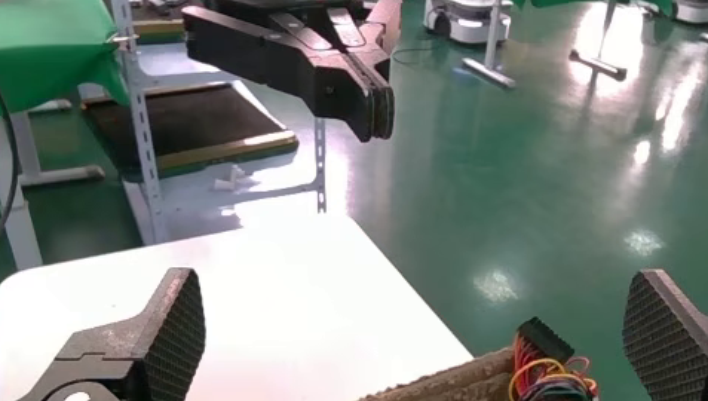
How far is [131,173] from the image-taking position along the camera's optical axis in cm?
178.7

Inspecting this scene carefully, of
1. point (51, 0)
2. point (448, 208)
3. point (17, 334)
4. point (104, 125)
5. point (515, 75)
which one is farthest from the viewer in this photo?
point (515, 75)

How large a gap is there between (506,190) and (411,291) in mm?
1838

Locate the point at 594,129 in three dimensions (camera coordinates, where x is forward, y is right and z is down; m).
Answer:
(3.262, 1.214, -0.352)

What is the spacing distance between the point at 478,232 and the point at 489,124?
3.450 feet

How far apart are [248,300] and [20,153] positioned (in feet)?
6.05

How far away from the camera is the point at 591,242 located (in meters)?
2.40

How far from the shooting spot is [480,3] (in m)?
4.37

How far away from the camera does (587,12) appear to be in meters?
5.22

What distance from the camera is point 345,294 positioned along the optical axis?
99.5 centimetres

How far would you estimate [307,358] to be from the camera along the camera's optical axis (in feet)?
2.86

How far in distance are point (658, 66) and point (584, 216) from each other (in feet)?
6.79

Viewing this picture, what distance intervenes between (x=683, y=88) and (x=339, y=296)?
3.49 metres

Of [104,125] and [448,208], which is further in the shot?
[448,208]

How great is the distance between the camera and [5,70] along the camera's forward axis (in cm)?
133.8

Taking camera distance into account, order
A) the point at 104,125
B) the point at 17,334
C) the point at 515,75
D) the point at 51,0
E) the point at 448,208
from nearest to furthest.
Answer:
the point at 17,334 → the point at 51,0 → the point at 104,125 → the point at 448,208 → the point at 515,75

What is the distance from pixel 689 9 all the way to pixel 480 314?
4.32 m

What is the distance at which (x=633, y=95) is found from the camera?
12.082 ft

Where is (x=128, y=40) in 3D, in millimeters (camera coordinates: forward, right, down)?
(1421, -480, -338)

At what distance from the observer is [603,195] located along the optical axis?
8.870ft

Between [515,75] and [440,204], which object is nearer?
[440,204]

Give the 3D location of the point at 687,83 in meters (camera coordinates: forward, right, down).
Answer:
(3.833, 1.985, -0.689)

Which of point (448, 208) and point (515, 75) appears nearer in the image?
point (448, 208)
